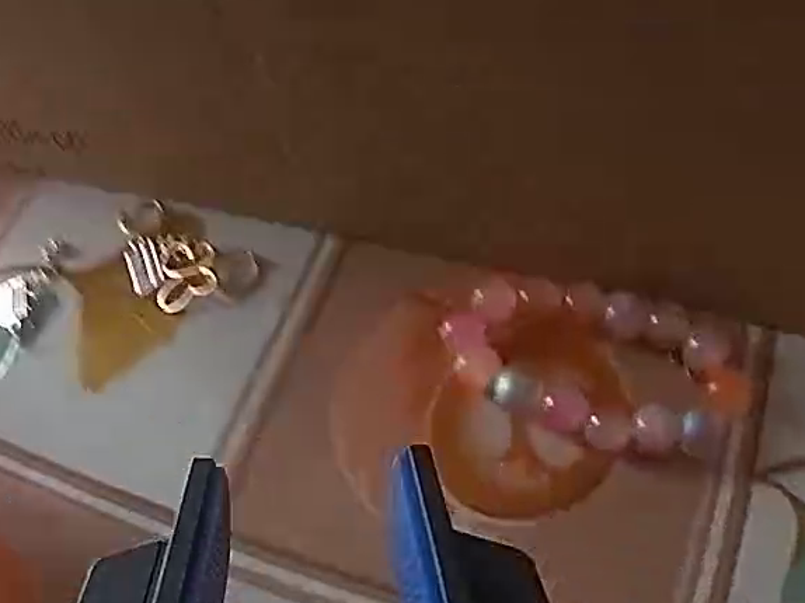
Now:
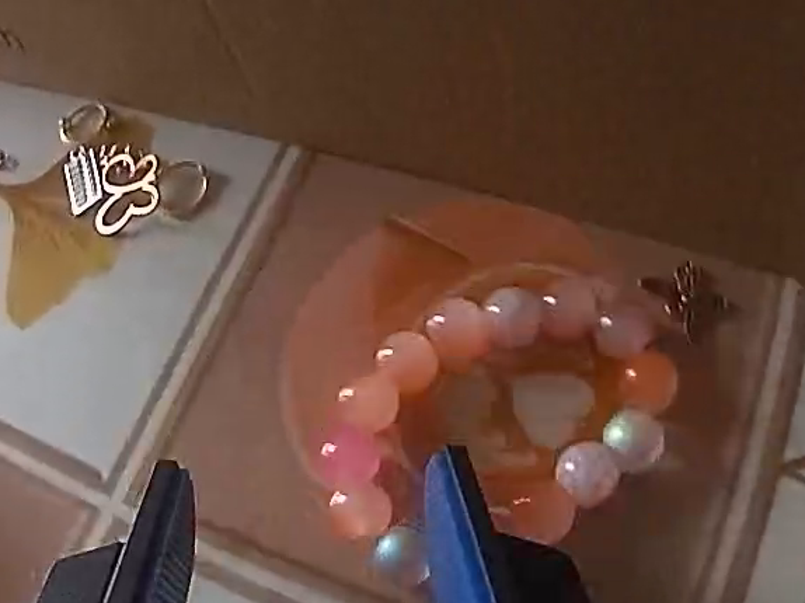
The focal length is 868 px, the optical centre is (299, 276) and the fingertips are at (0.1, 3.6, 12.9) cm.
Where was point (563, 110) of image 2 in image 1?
[552, 195]
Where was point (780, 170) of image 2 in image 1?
[729, 232]
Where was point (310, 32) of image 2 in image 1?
[344, 140]
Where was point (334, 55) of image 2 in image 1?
[364, 157]
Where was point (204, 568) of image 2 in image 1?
[268, 583]
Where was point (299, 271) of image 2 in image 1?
[341, 337]
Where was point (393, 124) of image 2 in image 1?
[416, 212]
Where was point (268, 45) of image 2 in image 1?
[312, 151]
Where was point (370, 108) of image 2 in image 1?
[399, 203]
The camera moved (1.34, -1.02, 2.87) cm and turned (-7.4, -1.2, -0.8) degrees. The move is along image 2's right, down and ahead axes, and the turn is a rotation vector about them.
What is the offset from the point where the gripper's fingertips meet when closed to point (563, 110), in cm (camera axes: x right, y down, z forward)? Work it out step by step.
Match in image 1: (552, 195)
Lens distortion: too large to triangulate
Estimated depth ≈ 12.5 cm
Right of the camera ≈ 4.0 cm
Down from the camera ≈ -2.5 cm
From the fingertips = (right, down, depth) - fingertips = (4.0, -2.5, 12.5) - (0.1, 3.6, 12.9) = (3.9, -6.1, -0.4) cm
Between the fingers? no
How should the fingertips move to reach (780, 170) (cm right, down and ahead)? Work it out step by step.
Match in image 1: (729, 232)
Lens distortion: too large to triangulate
Estimated depth ≈ 11.2 cm
Right of the camera ≈ 7.0 cm
Down from the camera ≈ -1.6 cm
From the fingertips = (right, down, depth) - fingertips = (7.0, -1.6, 11.2) - (0.1, 3.6, 12.9) = (6.9, -5.2, -1.7) cm
Between the fingers? no
